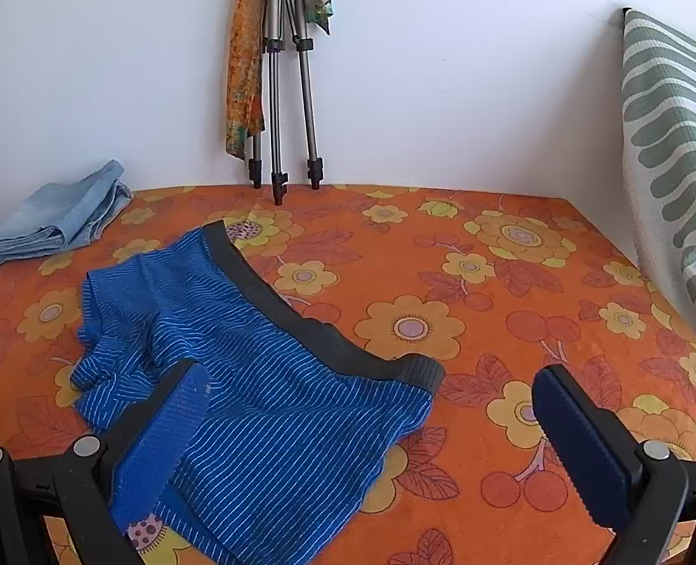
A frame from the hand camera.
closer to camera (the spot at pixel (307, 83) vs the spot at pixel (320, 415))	The spot at pixel (320, 415).
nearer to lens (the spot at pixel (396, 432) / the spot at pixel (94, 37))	The spot at pixel (396, 432).
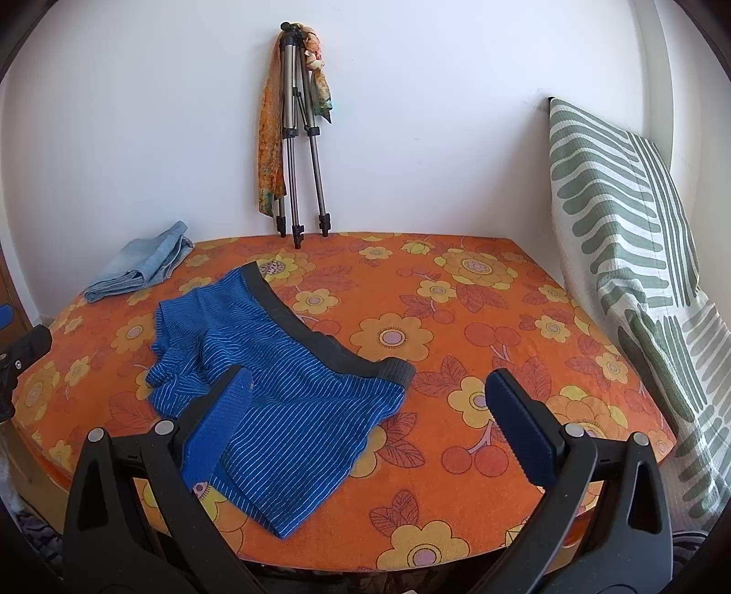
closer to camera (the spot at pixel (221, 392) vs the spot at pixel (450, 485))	The spot at pixel (221, 392).
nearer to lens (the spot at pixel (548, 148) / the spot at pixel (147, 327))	The spot at pixel (147, 327).
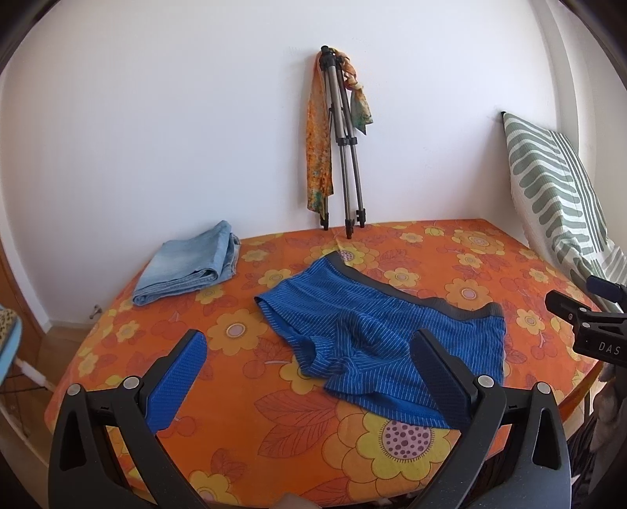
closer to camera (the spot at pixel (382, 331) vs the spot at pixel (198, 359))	The spot at pixel (198, 359).
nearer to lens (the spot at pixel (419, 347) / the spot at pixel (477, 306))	The spot at pixel (419, 347).
